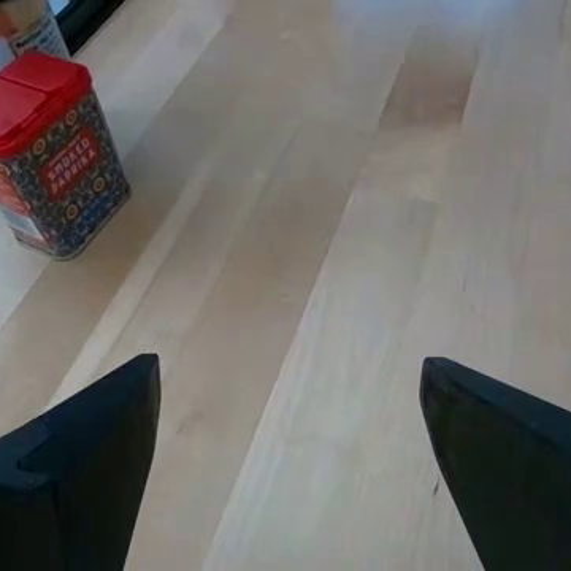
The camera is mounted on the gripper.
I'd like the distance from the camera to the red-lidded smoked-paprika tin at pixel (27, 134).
0.225 m.
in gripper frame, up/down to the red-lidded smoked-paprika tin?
Just 0.044 m up.
